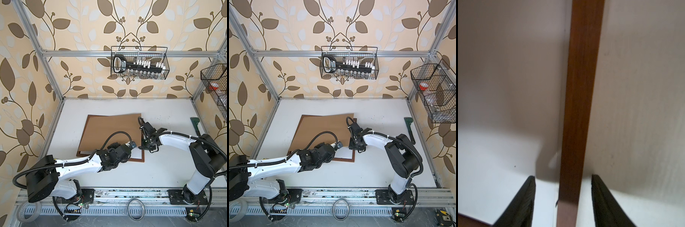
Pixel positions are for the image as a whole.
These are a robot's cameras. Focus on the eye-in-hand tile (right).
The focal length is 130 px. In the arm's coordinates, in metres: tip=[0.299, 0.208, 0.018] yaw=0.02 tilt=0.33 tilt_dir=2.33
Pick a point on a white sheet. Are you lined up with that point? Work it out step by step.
White sheet: at (465, 167)
Spot straight below the gripper: (561, 183)
Error right in the image ≈ -0.092 m
Error up in the image ≈ -0.003 m
Image right, in the arm's axes = (cos(yaw), sin(yaw)) = (cos(0.02), sin(0.02)) = (1.000, 0.020)
Image up, in the arm's axes = (-sin(yaw), cos(yaw)) = (-0.020, 1.000)
Move = error right · image right + error up · image up = -0.092 · (1.000, 0.020) + (-0.003) · (-0.020, 1.000) = (-0.092, -0.005) m
New position = tip + move = (0.299, 0.208) + (-0.092, -0.005) = (0.207, 0.203) m
Distance to move = √((-0.092)² + (-0.005)²) = 0.092 m
Lined up (within 0.02 m)? 0.092 ≥ 0.02, so no
